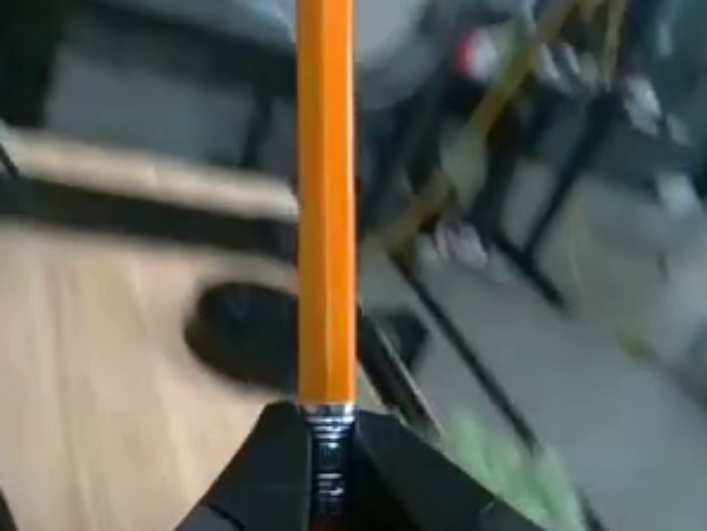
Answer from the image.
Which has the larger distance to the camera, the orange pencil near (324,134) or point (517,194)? point (517,194)
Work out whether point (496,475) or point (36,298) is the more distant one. point (36,298)
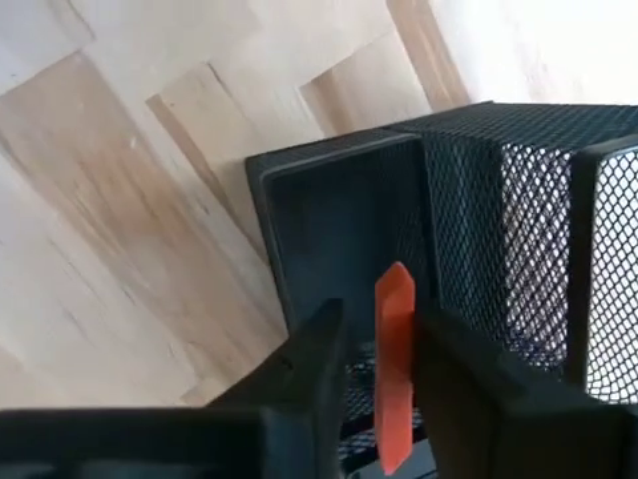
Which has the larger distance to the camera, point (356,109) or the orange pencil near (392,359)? point (356,109)
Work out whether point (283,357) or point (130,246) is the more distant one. point (130,246)
